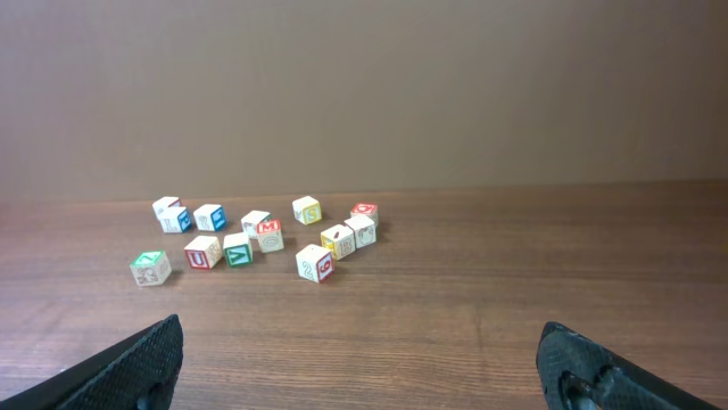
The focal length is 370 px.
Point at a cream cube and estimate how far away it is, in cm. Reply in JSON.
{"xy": [314, 257], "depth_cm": 41.5}
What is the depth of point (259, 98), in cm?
59.1
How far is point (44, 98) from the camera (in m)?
0.62
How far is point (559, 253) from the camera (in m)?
0.43
